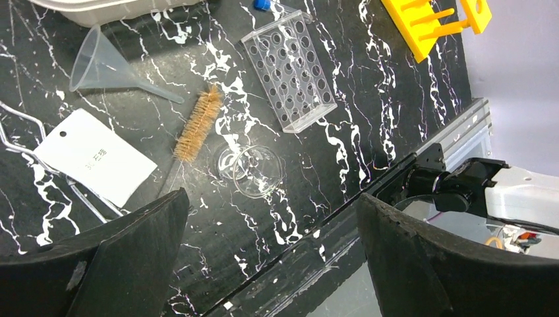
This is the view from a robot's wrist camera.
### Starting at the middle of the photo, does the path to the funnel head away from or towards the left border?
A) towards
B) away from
A)

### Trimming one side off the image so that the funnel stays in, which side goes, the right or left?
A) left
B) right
B)

